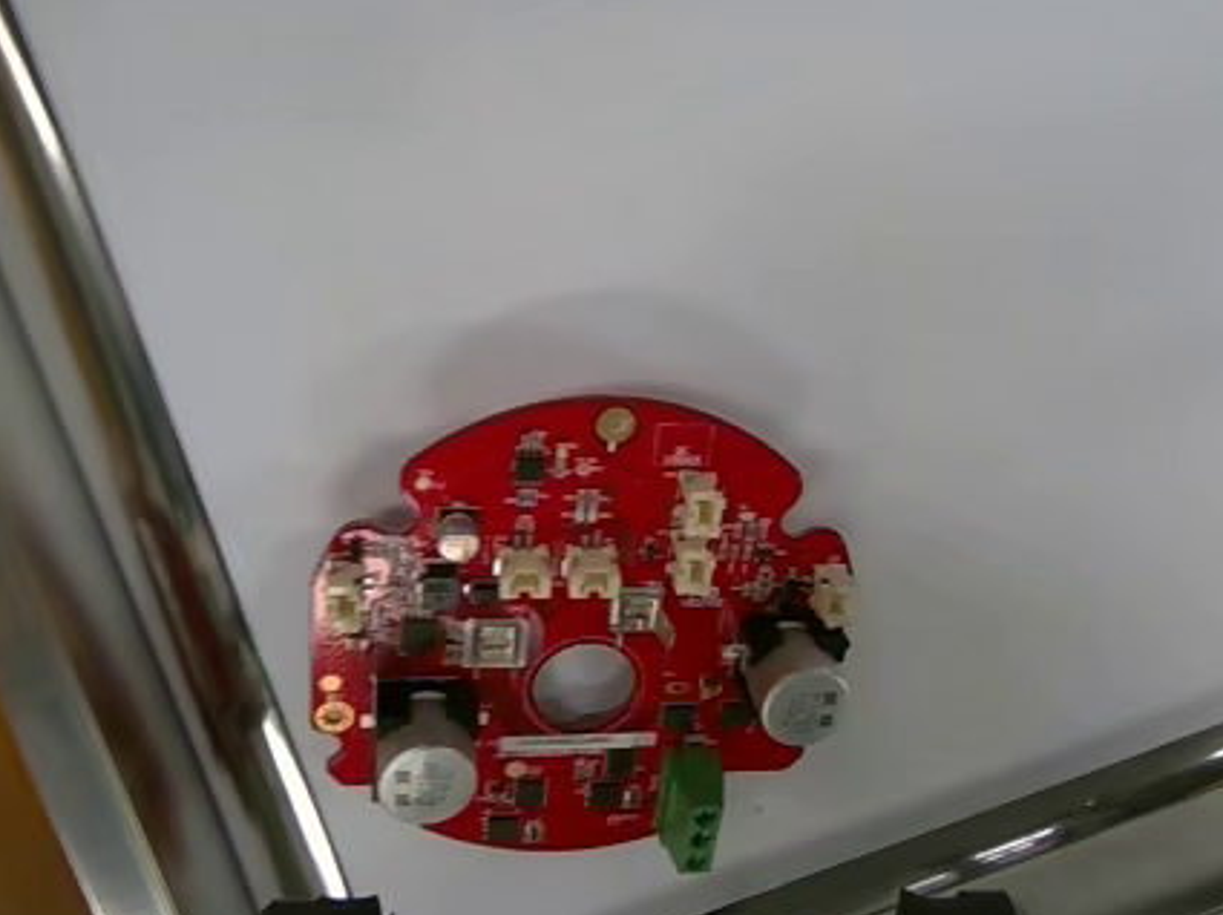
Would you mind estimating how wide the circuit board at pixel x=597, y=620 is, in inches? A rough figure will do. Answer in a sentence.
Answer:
A gripper closing on the circuit board at pixel x=597, y=620 needs an opening of about 3 inches.
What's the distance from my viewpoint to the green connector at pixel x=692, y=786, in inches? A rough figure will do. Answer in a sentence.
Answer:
The estimated depth of the green connector at pixel x=692, y=786 from the camera is 8 inches.
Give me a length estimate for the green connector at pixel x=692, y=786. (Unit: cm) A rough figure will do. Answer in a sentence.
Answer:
Measured end to end, the green connector at pixel x=692, y=786 is approximately 2 centimeters.
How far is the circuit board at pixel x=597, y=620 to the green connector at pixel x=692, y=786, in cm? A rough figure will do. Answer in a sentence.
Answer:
The real-world distance between the circuit board at pixel x=597, y=620 and the green connector at pixel x=692, y=786 is approximately 4 centimeters.
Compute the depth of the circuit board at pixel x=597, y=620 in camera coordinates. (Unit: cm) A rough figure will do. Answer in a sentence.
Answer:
The z-distance from the camera to the circuit board at pixel x=597, y=620 is 19 centimeters.
